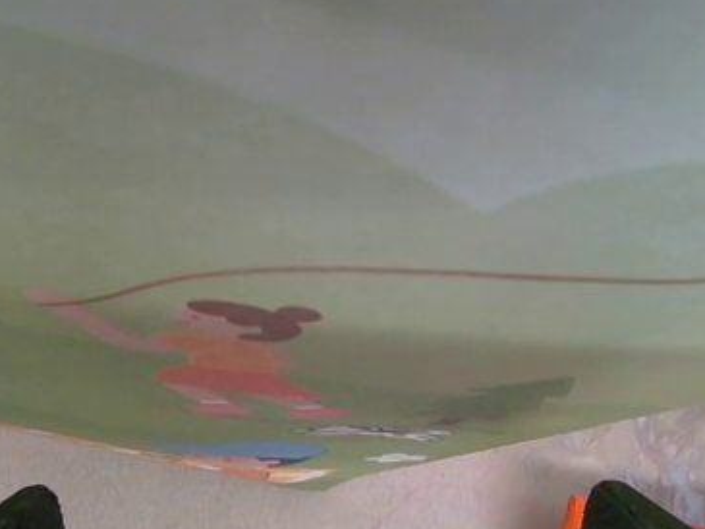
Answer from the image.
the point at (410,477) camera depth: 0.253 metres
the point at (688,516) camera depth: 0.281 metres
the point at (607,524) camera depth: 0.088 metres
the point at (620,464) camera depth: 0.278 metres
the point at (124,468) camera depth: 0.226 metres
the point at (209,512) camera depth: 0.230 metres
